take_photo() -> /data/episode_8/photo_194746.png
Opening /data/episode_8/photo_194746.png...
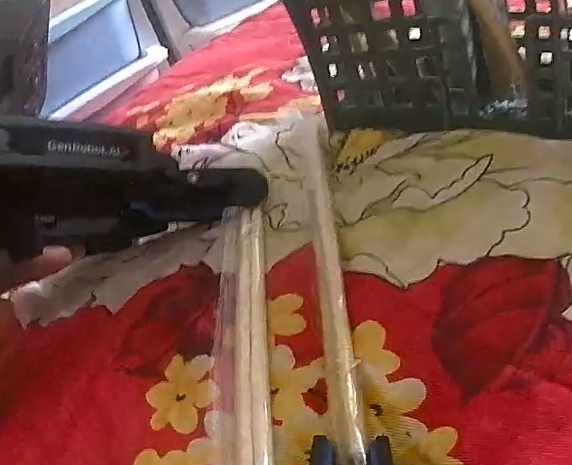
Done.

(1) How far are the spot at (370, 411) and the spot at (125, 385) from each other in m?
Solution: About 0.088 m.
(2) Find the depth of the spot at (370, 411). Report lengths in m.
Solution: About 0.124 m.
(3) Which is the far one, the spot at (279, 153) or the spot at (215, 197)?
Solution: The spot at (279, 153).
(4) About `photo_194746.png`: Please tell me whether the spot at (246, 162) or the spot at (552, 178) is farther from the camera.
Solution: The spot at (246, 162).
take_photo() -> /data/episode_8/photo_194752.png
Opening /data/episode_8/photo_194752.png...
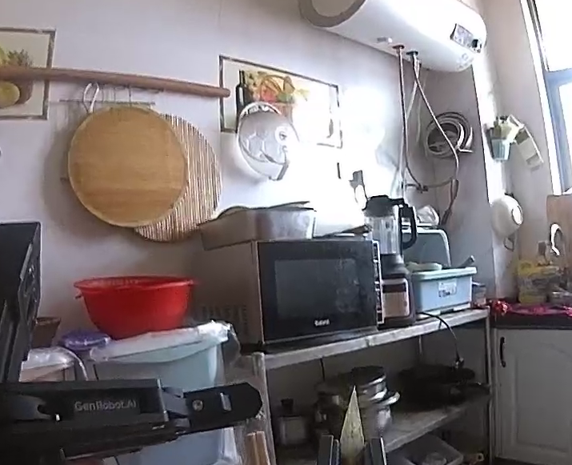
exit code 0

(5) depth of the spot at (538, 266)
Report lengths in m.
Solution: About 2.118 m.
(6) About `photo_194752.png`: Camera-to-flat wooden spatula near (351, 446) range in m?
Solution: About 0.118 m.
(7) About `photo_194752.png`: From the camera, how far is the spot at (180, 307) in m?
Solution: About 1.126 m.
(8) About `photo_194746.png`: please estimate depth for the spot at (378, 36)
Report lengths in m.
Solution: About 0.196 m.
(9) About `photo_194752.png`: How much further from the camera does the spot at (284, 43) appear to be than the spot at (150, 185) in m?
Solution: About 0.480 m.
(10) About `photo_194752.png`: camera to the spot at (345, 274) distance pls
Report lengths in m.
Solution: About 1.350 m.
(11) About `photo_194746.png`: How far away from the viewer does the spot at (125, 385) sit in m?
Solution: About 0.161 m.
